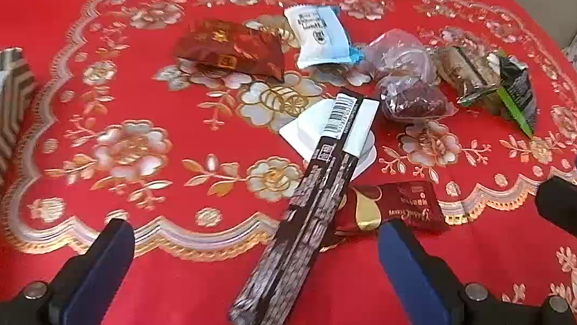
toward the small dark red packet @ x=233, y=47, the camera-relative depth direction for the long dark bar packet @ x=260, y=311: farther
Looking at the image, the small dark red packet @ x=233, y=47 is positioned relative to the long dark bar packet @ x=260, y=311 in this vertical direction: up.
